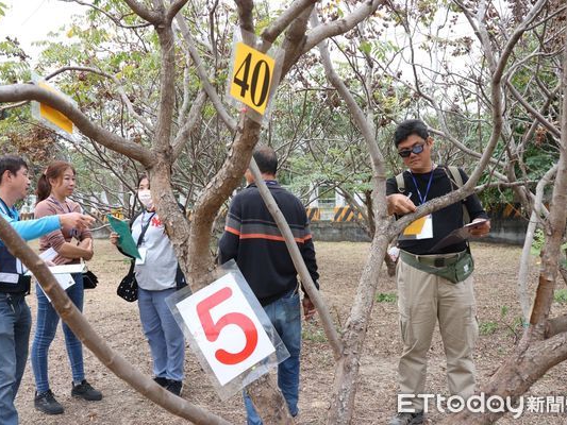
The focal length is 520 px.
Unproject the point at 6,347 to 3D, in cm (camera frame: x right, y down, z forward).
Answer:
(-157, 77, 290)

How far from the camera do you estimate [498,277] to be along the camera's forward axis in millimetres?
9382

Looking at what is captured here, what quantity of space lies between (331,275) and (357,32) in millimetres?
6372

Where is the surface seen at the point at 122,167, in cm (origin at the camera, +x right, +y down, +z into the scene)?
(-221, -62, 710)

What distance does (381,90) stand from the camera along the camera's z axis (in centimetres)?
678

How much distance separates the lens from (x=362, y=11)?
1.96 metres

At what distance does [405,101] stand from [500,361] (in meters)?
3.27

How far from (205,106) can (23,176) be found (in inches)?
120

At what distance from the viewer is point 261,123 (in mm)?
1564

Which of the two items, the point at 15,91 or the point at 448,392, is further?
the point at 448,392

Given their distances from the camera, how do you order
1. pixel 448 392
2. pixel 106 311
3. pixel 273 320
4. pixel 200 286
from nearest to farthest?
pixel 200 286 < pixel 273 320 < pixel 448 392 < pixel 106 311

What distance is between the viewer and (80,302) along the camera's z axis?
12.6ft

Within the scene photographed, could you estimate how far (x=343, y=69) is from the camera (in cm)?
750

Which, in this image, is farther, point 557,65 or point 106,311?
point 106,311

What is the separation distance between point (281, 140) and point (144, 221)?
20.2ft

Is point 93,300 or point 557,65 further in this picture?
point 93,300

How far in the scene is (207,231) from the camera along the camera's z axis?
72.1 inches

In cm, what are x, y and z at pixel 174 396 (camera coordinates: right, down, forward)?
(-29, 50, 140)

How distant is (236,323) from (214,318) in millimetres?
88

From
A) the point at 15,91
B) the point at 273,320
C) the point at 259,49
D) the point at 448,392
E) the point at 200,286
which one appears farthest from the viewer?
the point at 448,392

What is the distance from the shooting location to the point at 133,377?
1.30 metres

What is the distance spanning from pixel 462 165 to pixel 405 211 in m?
7.23

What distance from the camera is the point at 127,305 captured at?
7.27 metres
